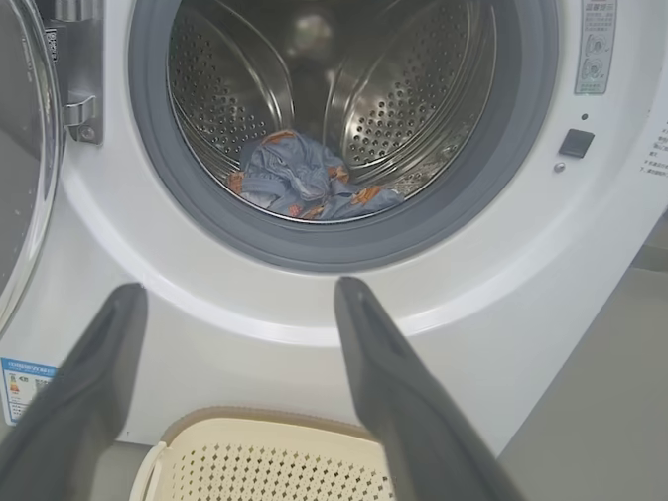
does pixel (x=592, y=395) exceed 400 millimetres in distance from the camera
yes
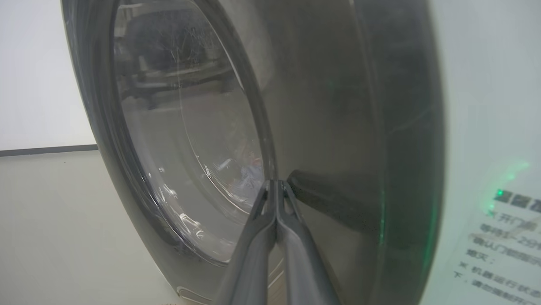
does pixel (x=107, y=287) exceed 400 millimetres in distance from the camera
yes
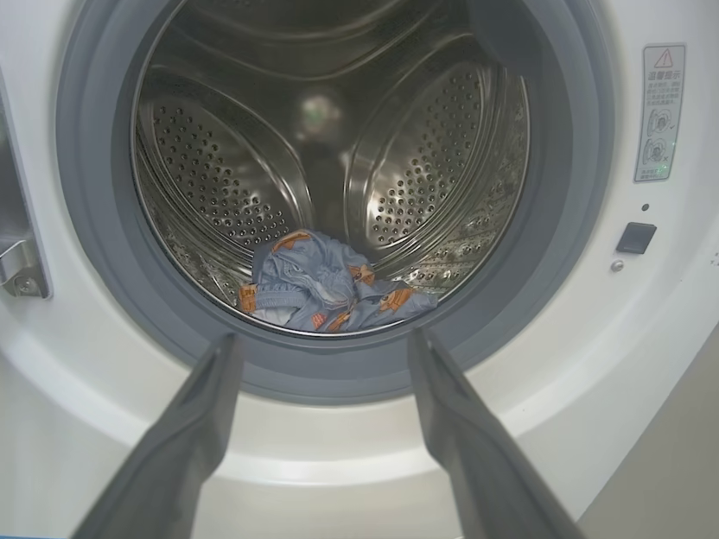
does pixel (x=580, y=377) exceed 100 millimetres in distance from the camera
yes
